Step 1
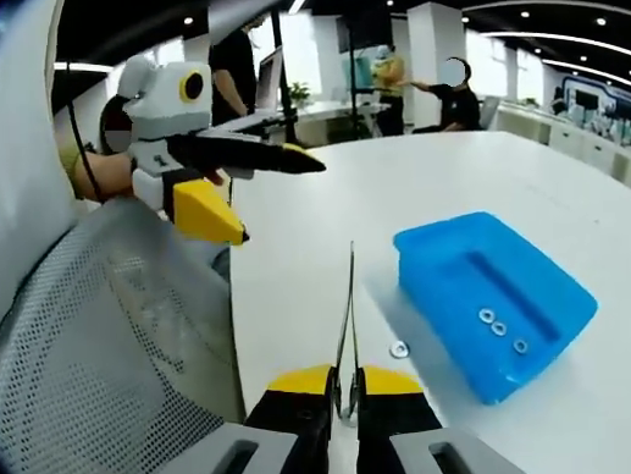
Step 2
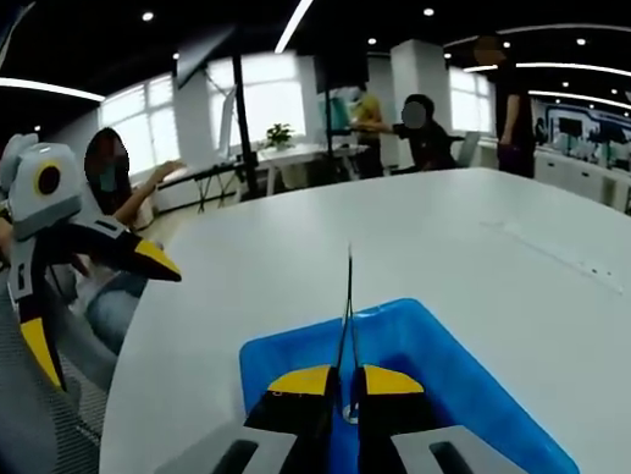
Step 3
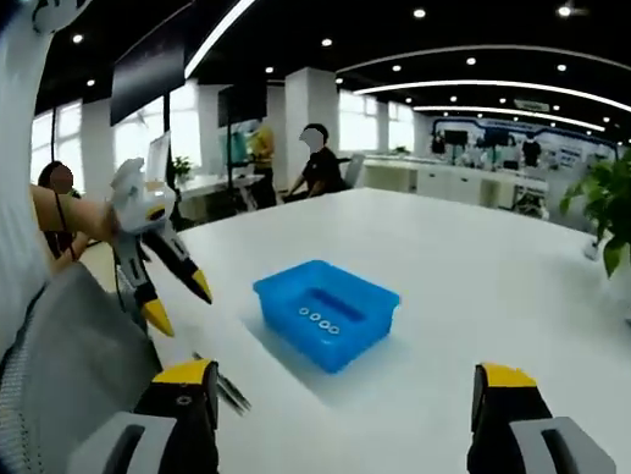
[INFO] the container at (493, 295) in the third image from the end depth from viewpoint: 0.2 metres.
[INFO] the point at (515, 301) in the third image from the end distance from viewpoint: 0.2 metres.
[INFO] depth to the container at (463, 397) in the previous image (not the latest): 0.1 metres.
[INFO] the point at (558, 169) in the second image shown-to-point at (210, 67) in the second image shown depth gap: 1.8 metres.
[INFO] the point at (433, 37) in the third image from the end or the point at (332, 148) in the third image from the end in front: The point at (332, 148) in the third image from the end.
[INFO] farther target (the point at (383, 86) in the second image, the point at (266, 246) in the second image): The point at (383, 86) in the second image.
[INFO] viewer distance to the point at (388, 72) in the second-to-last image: 3.8 metres.
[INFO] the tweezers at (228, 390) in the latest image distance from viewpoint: 0.2 metres.
